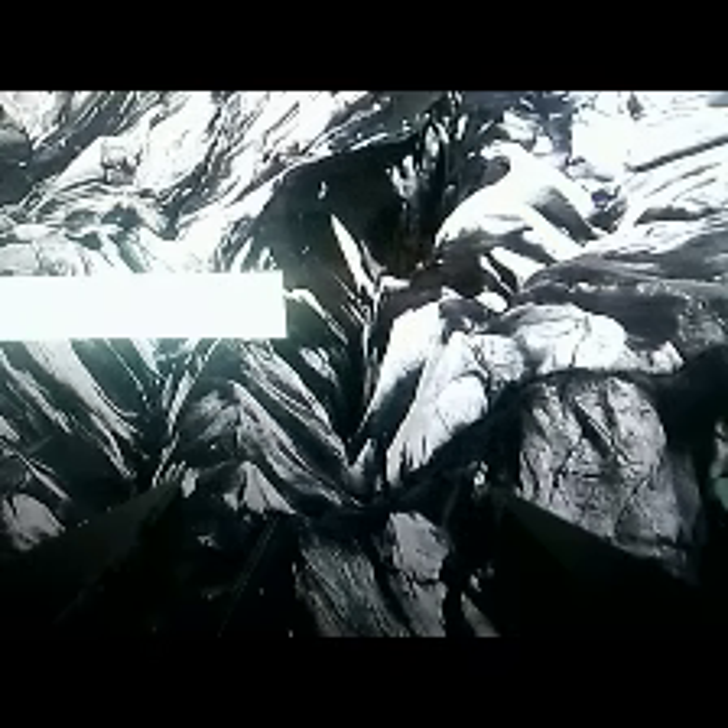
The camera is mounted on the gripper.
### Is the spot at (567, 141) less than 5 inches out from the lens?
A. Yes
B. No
B. No

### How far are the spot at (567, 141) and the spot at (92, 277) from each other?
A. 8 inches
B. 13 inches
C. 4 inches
A. 8 inches

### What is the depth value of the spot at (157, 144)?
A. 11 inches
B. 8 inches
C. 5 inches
A. 11 inches

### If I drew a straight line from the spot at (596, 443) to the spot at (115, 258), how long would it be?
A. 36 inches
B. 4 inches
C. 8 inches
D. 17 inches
C. 8 inches

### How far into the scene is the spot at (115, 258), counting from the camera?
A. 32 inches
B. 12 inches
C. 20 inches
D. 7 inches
B. 12 inches

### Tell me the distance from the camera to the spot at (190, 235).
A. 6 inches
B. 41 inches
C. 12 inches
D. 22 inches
C. 12 inches

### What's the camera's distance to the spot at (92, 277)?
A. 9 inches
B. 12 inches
B. 12 inches

